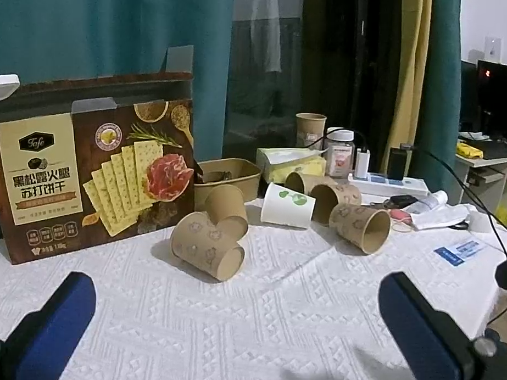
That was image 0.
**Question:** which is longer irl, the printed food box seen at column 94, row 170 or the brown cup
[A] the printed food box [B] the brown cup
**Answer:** A

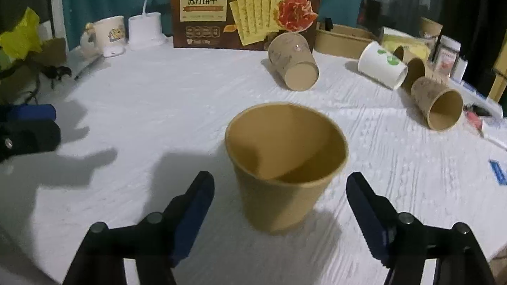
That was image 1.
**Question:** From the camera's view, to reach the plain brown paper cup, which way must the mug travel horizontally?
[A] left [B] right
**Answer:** B

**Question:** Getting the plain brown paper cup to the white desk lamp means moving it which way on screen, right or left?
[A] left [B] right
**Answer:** A

